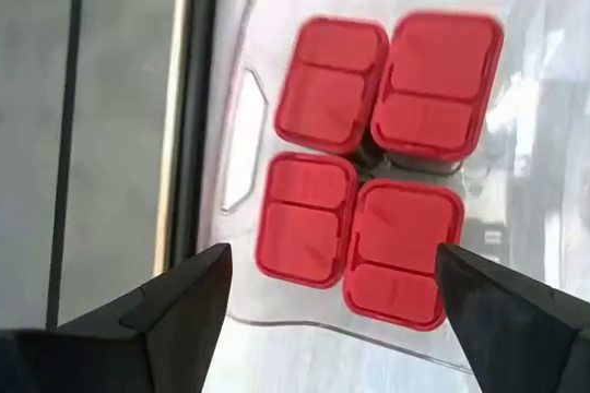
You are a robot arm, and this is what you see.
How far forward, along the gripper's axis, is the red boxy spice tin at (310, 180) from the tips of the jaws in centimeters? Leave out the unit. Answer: 7.1
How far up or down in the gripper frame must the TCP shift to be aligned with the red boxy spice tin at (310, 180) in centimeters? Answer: 0.4 up
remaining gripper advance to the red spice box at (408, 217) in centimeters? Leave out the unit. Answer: 5.0
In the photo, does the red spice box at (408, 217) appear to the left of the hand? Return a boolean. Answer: False
